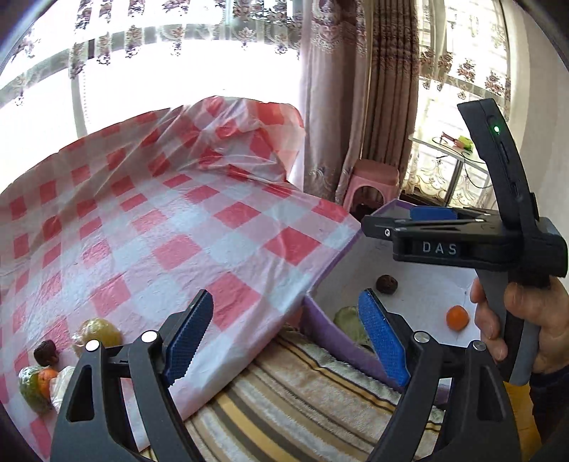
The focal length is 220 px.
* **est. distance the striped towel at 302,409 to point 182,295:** 169mm
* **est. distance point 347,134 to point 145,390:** 1198mm
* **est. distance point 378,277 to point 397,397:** 264mm
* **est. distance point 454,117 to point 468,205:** 745mm
